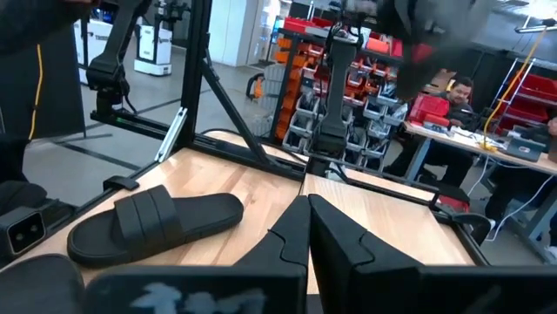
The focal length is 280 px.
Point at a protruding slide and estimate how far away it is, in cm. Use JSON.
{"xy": [153, 222], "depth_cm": 39.0}
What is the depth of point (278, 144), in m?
2.546
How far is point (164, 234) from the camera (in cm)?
39.8
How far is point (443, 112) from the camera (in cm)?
220.1
